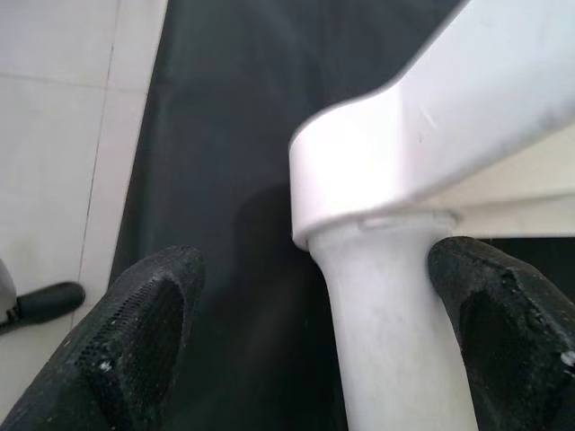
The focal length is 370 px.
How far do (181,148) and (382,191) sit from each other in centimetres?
9.4

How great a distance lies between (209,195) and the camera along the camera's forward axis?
147 mm

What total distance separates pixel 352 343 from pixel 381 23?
0.625 feet

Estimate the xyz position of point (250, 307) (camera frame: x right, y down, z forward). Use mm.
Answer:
(-13, 34, 129)

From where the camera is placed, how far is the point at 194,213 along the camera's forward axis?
14.3 centimetres

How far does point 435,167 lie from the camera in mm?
83

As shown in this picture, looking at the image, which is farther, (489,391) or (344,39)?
(344,39)

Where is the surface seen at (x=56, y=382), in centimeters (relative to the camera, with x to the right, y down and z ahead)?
(-3.5, 2.6, 5.5)

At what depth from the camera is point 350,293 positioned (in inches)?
3.96

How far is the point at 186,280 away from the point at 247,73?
125mm

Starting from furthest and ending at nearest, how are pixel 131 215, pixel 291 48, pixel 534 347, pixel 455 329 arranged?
pixel 291 48, pixel 131 215, pixel 455 329, pixel 534 347

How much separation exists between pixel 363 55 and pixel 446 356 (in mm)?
167

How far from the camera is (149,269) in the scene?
78 mm

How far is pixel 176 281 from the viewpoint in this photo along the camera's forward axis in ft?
0.264

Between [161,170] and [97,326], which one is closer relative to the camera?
[97,326]

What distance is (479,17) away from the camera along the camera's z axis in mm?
77

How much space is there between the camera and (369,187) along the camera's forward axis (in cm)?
9.4

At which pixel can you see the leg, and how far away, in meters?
(396, 341), 0.094 meters
